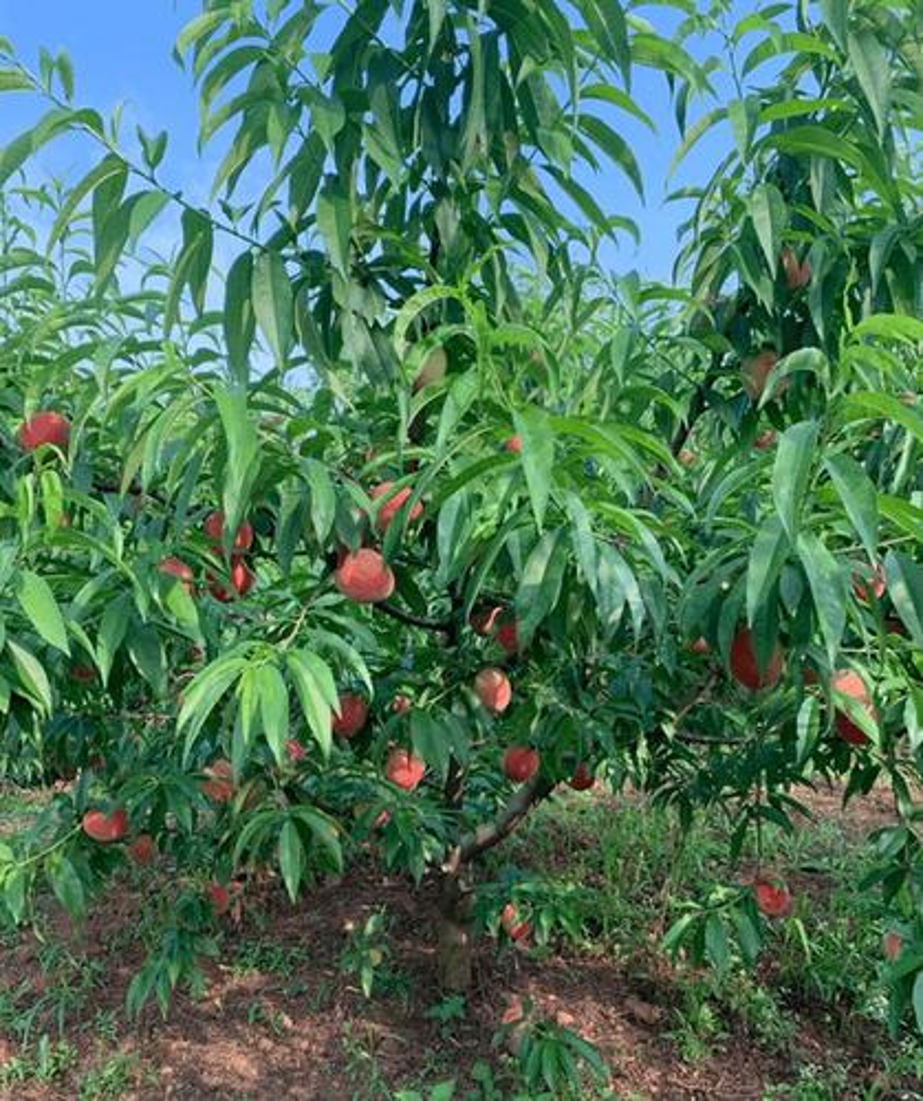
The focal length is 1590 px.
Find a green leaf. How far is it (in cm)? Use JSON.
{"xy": [236, 456], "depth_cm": 143.2}
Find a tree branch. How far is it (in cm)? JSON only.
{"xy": [505, 818], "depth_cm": 228.2}
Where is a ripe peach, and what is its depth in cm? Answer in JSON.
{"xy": [858, 694], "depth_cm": 159.5}
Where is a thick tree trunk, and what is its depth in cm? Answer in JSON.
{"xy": [454, 934], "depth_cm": 250.5}
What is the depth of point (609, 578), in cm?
146.1
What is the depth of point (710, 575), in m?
1.523
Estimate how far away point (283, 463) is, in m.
1.586
